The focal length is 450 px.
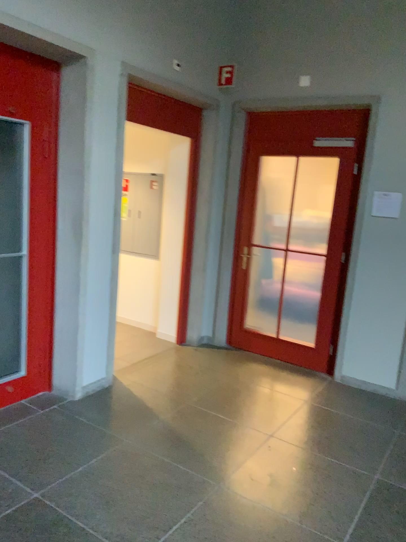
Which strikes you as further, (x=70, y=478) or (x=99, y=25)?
(x=99, y=25)

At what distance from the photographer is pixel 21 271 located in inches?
148

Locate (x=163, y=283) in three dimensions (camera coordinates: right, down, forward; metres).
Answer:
(-0.41, 0.19, 4.69)

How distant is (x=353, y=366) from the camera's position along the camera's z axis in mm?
4000

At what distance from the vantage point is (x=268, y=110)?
4219 mm

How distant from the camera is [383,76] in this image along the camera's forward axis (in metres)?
3.65

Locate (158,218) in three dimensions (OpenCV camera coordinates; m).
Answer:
(-0.46, -0.50, 4.76)

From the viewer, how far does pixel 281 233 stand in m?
4.34

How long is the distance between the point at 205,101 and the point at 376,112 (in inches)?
61.0

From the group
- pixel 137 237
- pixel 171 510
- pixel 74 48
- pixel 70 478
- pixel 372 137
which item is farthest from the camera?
pixel 137 237

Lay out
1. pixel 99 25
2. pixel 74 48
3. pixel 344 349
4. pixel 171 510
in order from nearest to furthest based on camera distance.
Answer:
pixel 171 510
pixel 74 48
pixel 99 25
pixel 344 349

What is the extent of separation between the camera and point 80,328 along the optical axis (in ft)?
10.8

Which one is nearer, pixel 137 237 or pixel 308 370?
pixel 308 370

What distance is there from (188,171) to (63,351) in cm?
210

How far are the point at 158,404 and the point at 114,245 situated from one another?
1245 millimetres

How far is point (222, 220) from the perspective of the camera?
15.1 ft

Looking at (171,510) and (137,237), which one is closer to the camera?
(171,510)

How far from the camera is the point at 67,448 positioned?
2.69 meters

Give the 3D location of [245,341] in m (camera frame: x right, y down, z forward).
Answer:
(0.44, 0.78, 4.62)

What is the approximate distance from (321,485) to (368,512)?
276mm

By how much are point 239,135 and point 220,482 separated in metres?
3.16

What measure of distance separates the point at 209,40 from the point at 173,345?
2.96 m

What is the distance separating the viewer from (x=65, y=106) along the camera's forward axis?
303 centimetres
